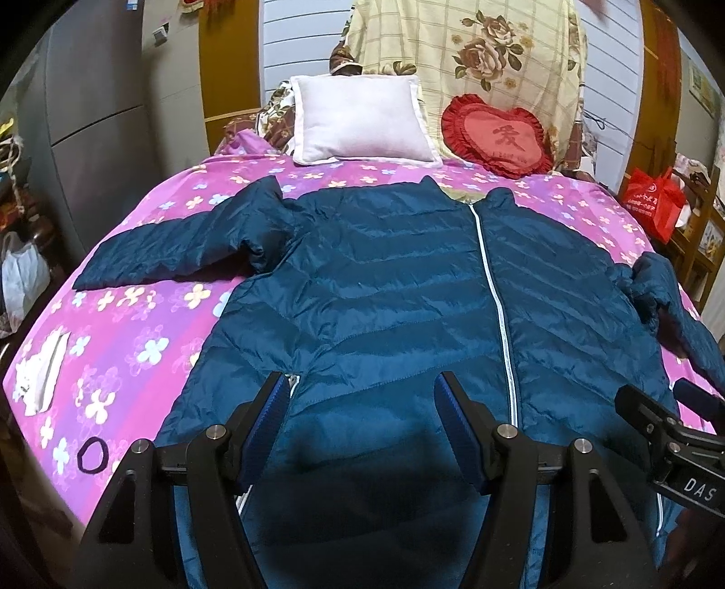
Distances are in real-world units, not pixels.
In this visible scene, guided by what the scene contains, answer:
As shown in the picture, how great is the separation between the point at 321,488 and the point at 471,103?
3.750ft

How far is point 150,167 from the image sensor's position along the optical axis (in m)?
0.960

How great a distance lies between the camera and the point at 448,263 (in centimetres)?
31.6

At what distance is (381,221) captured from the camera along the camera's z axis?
374 mm

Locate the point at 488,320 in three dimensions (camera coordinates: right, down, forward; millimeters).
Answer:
(121, 15, 250)

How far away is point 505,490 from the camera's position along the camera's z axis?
0.049 meters

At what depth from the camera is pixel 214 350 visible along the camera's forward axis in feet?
0.689

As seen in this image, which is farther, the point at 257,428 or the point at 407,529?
the point at 407,529

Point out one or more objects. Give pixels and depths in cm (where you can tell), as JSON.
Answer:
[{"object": "white pillow", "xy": [358, 120], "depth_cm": 65.0}, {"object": "bed", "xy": [150, 326], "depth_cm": 25.5}, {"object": "black hair tie", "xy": [93, 456]}, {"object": "white packet", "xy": [43, 378]}, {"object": "red heart cushion", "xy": [496, 136], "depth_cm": 77.6}, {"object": "blue padded jacket", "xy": [399, 290], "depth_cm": 27.6}]

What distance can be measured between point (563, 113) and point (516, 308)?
38.54 inches

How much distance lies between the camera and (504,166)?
79.0 cm

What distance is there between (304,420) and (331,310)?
0.340ft

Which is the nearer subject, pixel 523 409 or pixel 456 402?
pixel 456 402

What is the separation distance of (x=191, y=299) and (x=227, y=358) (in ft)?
0.442

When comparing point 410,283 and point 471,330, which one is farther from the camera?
point 410,283

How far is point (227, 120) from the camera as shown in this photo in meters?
0.995

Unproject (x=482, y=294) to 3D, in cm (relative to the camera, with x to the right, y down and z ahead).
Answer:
(12.8, -1.1, 28.0)

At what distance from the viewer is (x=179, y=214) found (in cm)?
45.4
